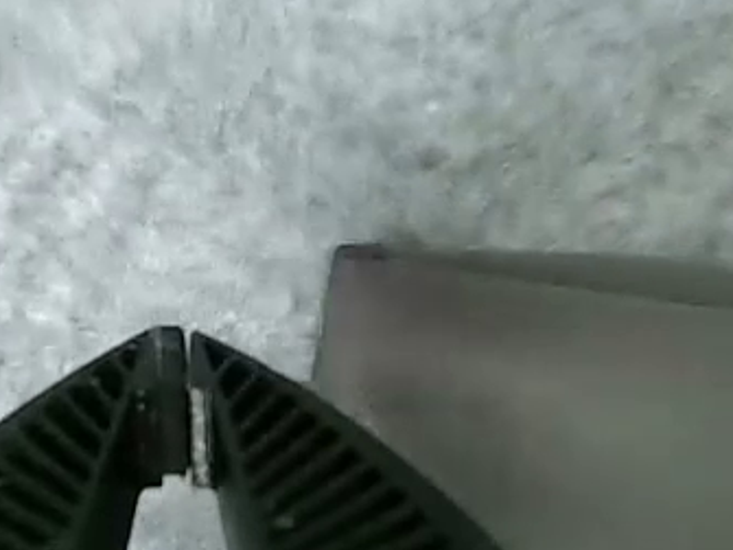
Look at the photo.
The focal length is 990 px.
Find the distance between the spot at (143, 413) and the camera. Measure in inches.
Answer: Around 4.7 inches
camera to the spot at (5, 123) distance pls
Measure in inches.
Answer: Around 5.5 inches
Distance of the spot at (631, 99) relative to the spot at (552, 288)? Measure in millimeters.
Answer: Around 31 millimeters
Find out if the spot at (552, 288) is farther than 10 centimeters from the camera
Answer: Yes
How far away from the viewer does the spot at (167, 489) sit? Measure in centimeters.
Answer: Around 17.4 centimeters
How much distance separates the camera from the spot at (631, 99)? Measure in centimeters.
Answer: Around 15.5 centimeters
